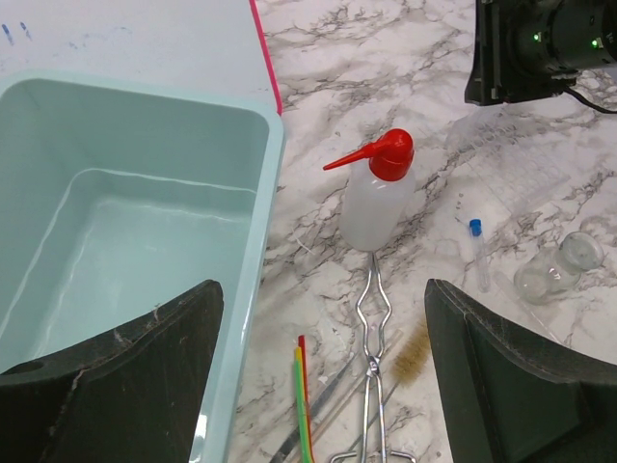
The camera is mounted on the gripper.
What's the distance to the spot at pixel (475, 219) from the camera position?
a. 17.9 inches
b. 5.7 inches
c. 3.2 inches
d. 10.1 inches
a.
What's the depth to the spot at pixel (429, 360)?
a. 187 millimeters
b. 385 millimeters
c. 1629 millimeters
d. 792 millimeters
b.
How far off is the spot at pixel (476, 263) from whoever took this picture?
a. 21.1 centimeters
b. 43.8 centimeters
b.
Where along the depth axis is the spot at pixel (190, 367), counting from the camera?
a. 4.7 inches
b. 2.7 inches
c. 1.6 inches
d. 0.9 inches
a.
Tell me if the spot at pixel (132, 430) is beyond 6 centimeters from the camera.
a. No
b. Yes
b.
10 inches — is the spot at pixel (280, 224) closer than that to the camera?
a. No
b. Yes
a.
